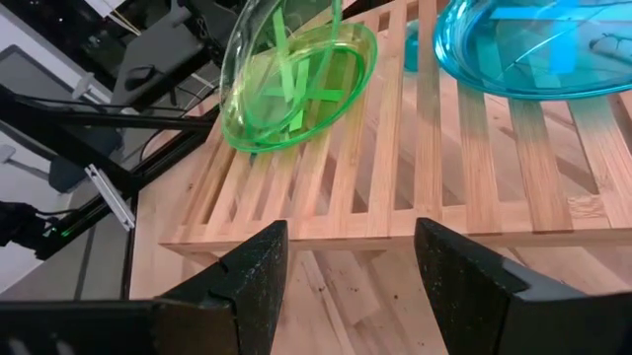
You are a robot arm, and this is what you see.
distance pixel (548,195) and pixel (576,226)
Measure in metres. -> 0.018 m
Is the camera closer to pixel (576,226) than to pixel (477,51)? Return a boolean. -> True
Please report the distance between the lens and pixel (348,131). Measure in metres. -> 0.238 m
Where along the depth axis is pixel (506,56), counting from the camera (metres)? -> 0.208 m
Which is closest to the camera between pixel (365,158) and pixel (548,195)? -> Pixel (548,195)
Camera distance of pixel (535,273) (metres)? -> 0.068 m
